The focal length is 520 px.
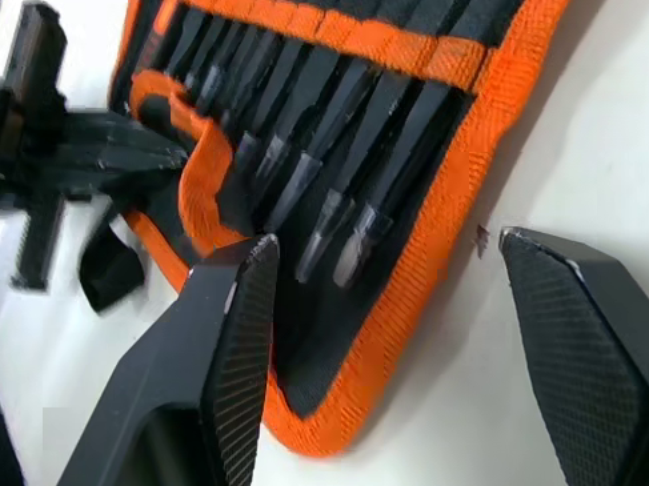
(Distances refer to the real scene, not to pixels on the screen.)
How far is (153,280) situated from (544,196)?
0.463 ft

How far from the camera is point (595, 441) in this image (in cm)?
6.7

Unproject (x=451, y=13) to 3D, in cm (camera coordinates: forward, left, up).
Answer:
(10.9, -2.7, 4.9)

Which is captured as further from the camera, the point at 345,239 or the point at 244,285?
the point at 345,239

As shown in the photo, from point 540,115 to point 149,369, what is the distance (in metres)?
0.08

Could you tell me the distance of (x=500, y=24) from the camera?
0.10 m

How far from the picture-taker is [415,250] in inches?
4.27

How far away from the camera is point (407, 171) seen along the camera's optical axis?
0.11 meters

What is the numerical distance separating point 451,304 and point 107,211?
0.479 feet

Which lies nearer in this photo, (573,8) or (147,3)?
(573,8)

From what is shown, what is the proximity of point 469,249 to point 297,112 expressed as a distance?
63mm

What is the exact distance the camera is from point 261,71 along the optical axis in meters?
0.16

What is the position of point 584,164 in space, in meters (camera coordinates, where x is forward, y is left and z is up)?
(0.094, -0.048, 0.015)

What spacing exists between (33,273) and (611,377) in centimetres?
21.8

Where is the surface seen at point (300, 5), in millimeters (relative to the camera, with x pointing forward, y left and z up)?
(149, 7, 69)

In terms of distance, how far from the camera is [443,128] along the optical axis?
0.11m

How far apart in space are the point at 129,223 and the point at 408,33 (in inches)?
5.29

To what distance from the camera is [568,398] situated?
0.242ft

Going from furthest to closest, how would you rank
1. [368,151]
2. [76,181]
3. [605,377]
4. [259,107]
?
1. [76,181]
2. [259,107]
3. [368,151]
4. [605,377]

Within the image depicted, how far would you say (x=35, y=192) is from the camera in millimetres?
212

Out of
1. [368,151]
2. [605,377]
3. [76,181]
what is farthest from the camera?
[76,181]

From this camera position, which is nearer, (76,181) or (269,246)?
(269,246)

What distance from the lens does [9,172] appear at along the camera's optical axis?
0.676 feet
